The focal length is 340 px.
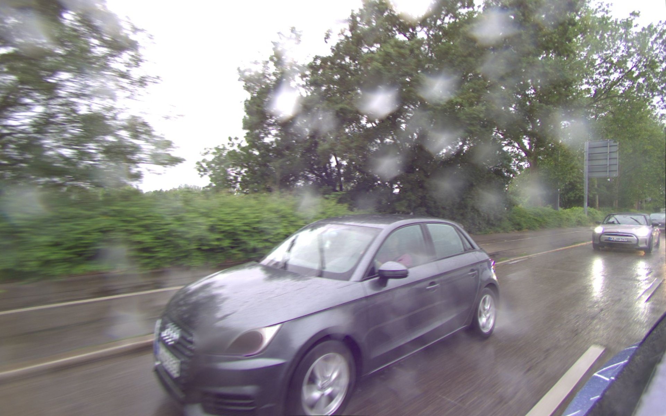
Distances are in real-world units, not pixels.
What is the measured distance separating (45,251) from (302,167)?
1084 centimetres

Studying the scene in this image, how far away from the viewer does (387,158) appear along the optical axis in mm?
16072

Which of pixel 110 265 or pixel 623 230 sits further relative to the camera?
pixel 623 230

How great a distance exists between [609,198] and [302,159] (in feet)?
162

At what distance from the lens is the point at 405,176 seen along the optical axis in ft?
44.7

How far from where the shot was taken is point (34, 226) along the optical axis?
246 inches

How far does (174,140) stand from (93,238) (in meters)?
3.41

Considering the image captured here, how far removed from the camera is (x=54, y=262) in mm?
6242

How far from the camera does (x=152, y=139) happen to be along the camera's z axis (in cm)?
844

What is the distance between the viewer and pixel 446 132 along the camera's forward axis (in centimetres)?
1495

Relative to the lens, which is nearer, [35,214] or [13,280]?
[13,280]

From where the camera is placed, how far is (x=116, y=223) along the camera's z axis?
6.95m

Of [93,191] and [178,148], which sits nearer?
[178,148]

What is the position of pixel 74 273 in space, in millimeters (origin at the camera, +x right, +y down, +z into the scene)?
(-4792, 1261, 6484)

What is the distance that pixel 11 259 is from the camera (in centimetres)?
577

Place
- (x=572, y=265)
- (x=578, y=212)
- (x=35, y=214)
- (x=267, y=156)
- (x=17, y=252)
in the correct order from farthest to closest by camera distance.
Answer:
(x=578, y=212) > (x=267, y=156) > (x=572, y=265) > (x=35, y=214) > (x=17, y=252)

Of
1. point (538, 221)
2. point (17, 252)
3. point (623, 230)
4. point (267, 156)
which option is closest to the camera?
point (17, 252)

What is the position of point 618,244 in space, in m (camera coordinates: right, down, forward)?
(10.46, 1.42, 12.40)

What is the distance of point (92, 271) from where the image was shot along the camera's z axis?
671 centimetres

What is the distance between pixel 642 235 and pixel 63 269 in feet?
55.4

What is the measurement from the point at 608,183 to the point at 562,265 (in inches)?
1840

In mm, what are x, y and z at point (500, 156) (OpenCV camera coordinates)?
(9543, -2520, 19169)

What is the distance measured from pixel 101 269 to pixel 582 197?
5385 cm
